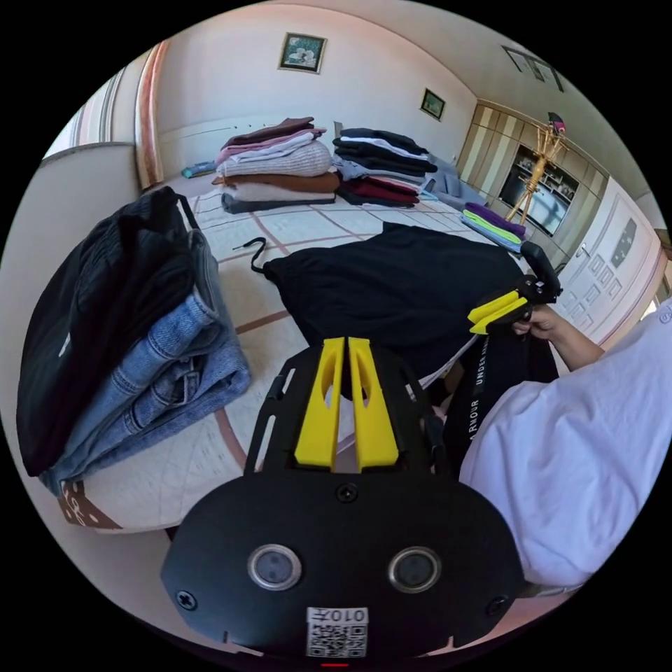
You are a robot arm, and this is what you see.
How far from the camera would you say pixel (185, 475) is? It's roughly 0.162 m from the lens.
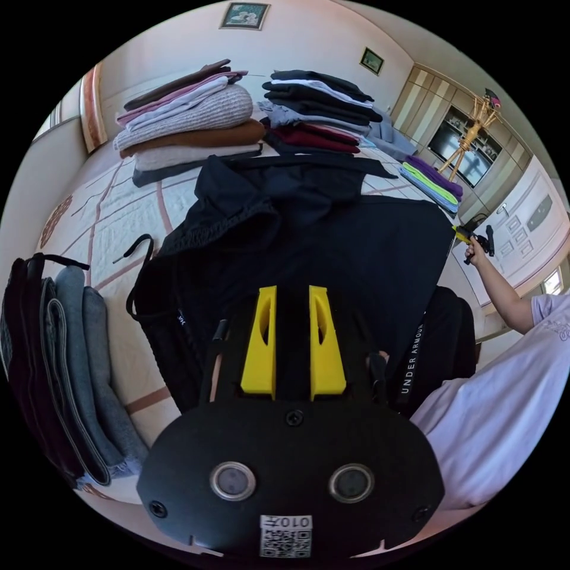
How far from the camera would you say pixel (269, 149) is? It's roughly 0.524 m from the lens.
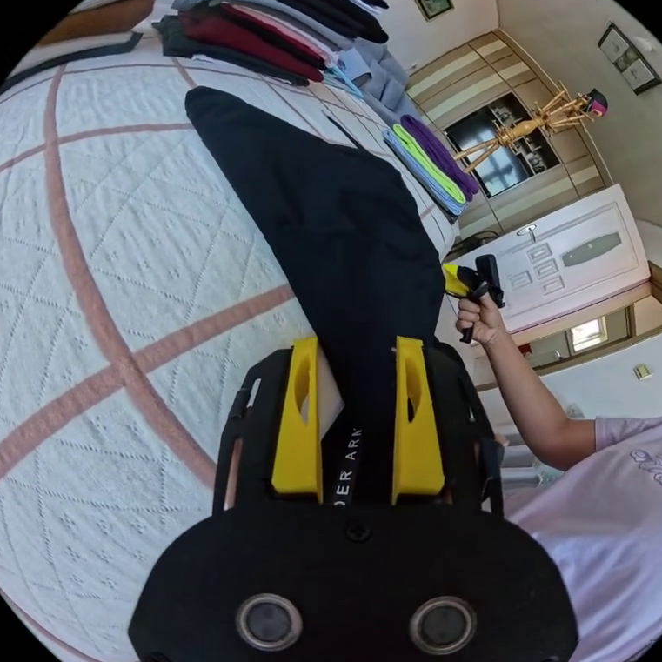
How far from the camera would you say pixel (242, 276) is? It's roughly 0.188 m from the lens.
